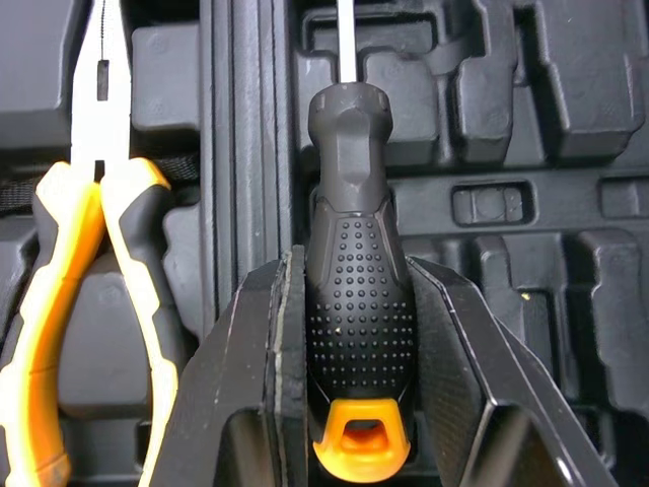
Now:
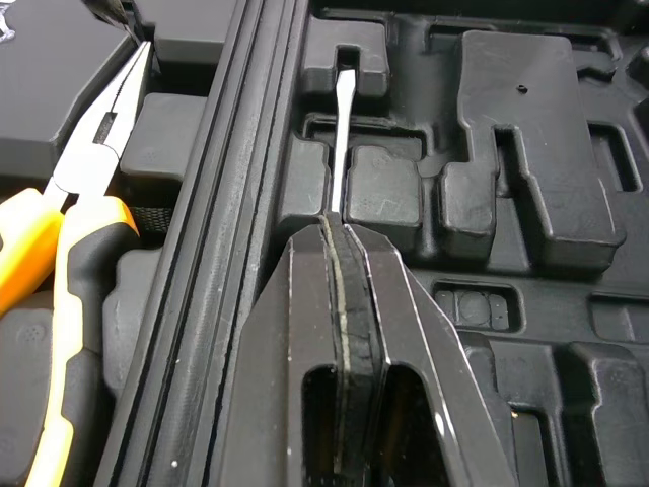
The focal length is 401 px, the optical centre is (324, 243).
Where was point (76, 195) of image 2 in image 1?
[102, 162]
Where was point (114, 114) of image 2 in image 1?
[106, 61]
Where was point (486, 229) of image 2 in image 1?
[503, 132]
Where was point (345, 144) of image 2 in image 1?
[351, 49]
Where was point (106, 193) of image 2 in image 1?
[130, 155]
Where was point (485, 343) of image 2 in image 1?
[501, 244]
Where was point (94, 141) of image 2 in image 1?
[98, 98]
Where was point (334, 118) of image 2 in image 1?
[334, 12]
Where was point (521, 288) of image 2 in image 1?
[535, 181]
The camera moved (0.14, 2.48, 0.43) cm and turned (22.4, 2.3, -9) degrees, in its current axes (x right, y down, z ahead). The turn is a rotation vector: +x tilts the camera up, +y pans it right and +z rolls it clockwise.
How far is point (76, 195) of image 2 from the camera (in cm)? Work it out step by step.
Match in image 1: (102, 162)
Lens distortion: small
Without the rotation = (102, 162) rotated by (-22.4, -2.3, 9) degrees = (88, 285)
Shift in y = 285 - 195 = 90 px
Pixels from centre = 285 - 243 = 42 px
Depth = (focal length * move down - pixels from centre * move ahead) / shift = (401 * 2.48 - 42 * 0.43) / 90 = (994.48 - 18.06) / 90 = 976.42 / 90 = 10.8 cm
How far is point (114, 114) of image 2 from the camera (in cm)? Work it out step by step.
Match in image 1: (106, 61)
Lens distortion: small
Without the rotation = (106, 61) rotated by (-22.4, -2.3, 9) degrees = (126, 197)
Shift in y = 197 - 114 = 83 px
Pixels from centre = 197 - 243 = -46 px
Depth = (focal length * move down - pixels from centre * move ahead) / shift = (401 * 2.48 - (-46) * 0.43) / 83 = (994.48 - (-19.78)) / 83 = 1014.26 / 83 = 12.2 cm
